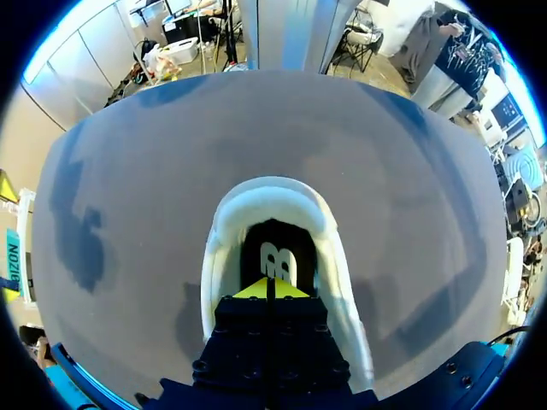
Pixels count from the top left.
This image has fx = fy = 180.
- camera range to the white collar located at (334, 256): 8.9 cm
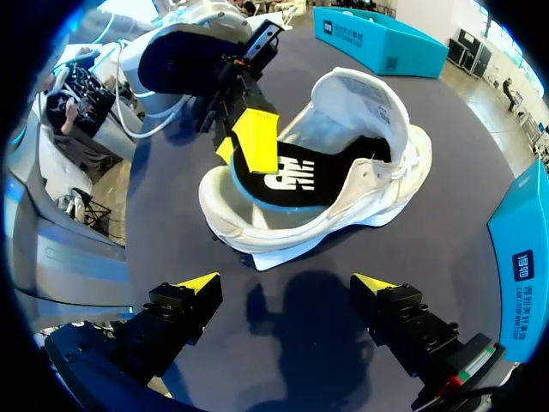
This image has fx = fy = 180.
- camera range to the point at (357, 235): 20.2 cm
